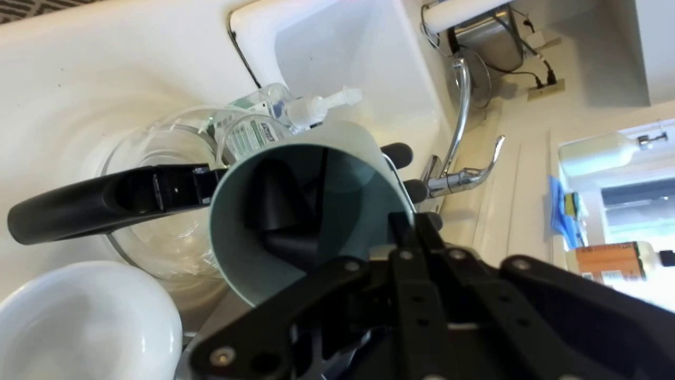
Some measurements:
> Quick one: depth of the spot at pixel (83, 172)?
0.311 metres
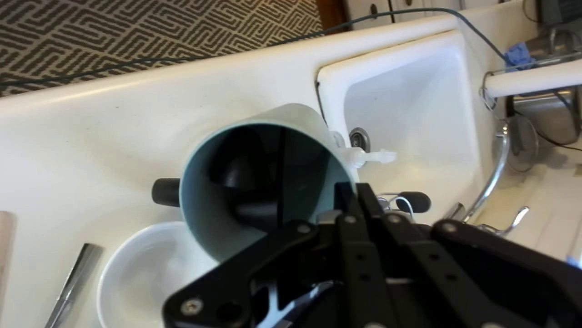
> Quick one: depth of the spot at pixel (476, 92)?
0.986 metres
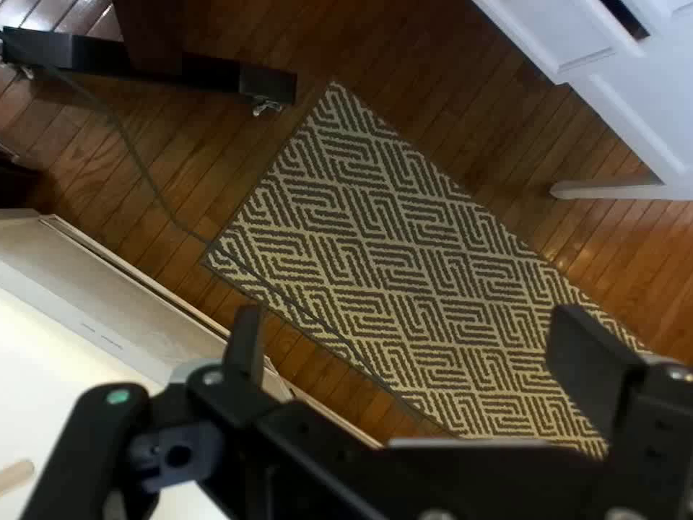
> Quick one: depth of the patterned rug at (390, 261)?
1.474 metres
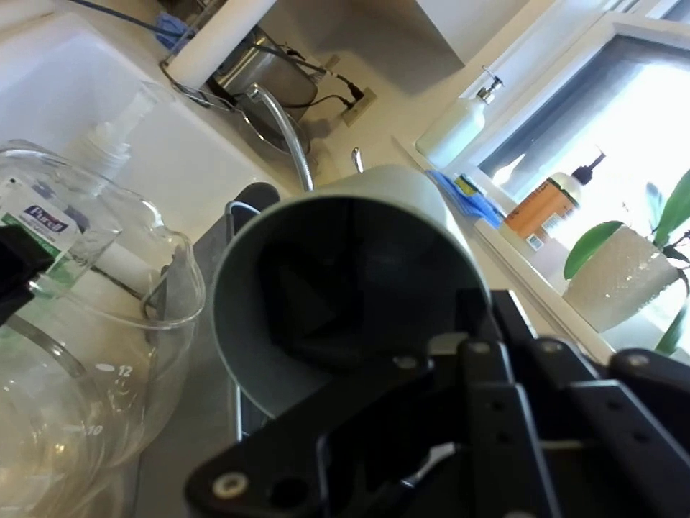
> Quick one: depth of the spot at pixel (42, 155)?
0.303 metres
